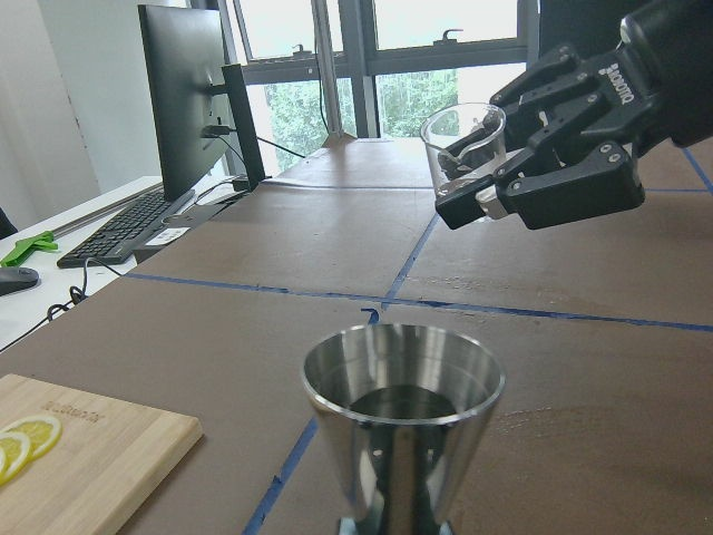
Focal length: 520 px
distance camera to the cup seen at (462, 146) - 31.4 cm
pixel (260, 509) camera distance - 36.1 cm
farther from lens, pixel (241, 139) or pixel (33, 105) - Pixel (33, 105)
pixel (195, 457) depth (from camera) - 41.1 cm
